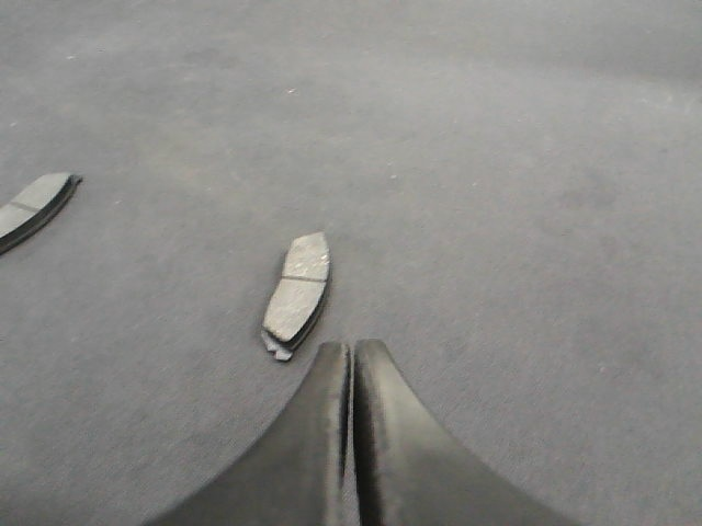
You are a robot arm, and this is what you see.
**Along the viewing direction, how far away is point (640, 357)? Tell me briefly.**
Point (640, 357) appears at a camera distance of 14.0 in.

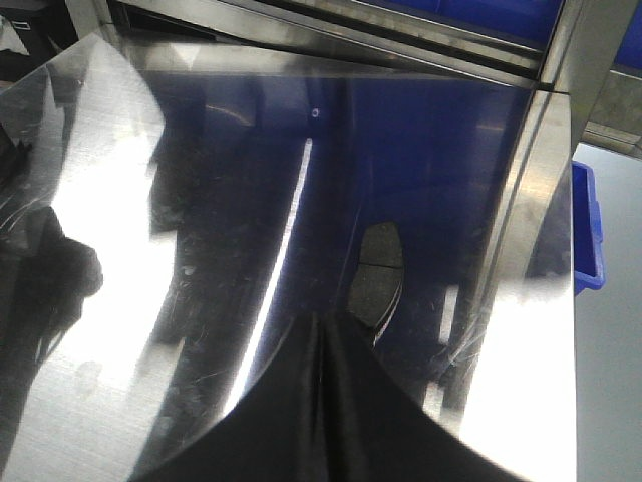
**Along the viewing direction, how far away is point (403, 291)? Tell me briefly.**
Point (403, 291) appears at a camera distance of 14.5 in.

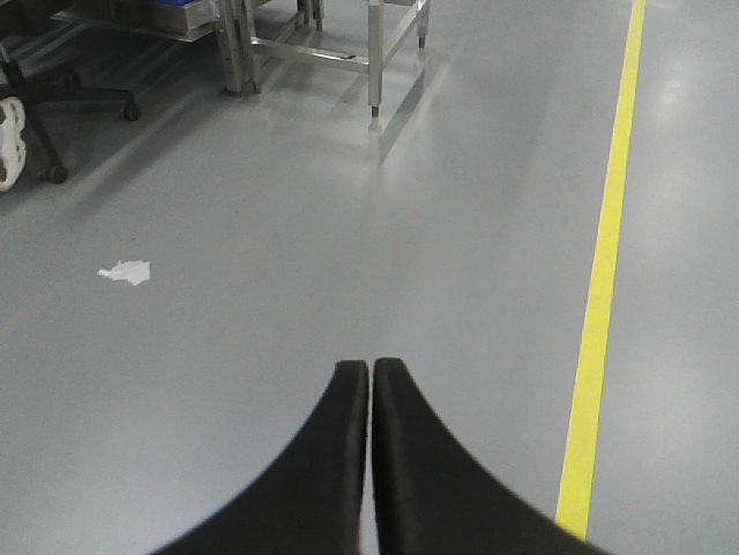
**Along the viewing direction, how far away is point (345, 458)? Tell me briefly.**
Point (345, 458) appears at a camera distance of 3.1 in.

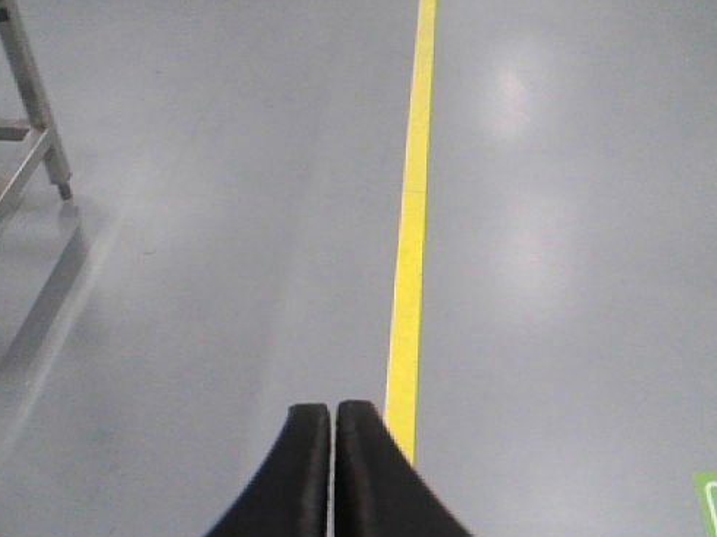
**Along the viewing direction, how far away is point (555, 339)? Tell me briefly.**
Point (555, 339) appears at a camera distance of 57.2 in.

